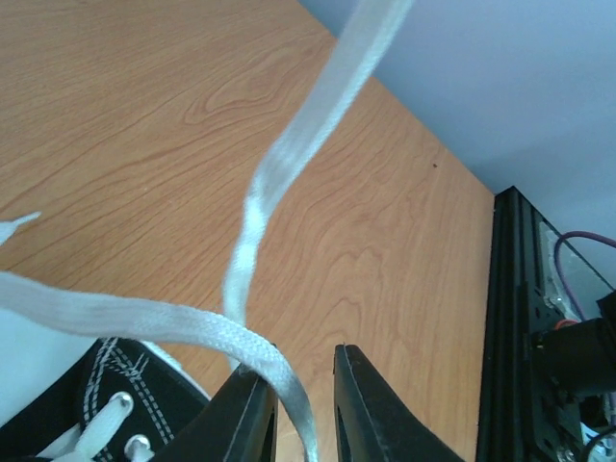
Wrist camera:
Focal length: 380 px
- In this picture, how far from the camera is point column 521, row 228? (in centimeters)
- About 53 cm
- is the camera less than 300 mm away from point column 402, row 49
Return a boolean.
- False
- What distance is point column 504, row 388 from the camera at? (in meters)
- About 0.33 m
